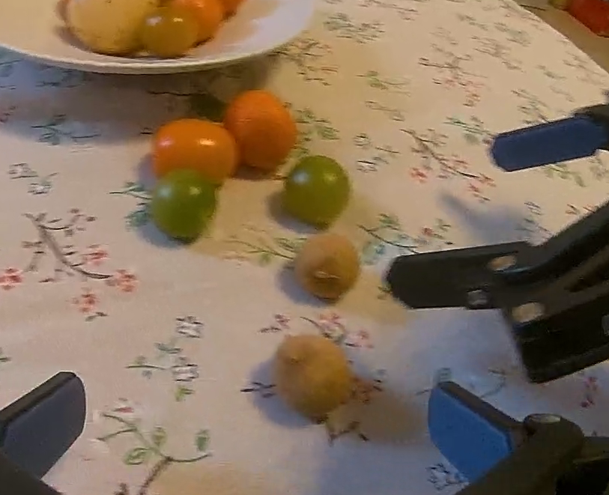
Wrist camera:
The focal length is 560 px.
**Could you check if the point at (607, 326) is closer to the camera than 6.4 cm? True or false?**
false

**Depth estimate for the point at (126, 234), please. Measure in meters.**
approximately 0.217 m

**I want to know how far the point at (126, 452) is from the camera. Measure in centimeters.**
approximately 15.8 cm

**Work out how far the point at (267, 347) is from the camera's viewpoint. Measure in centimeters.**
approximately 19.8 cm

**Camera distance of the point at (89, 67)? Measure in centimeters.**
approximately 21.8 cm

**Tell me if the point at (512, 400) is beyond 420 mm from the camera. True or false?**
false

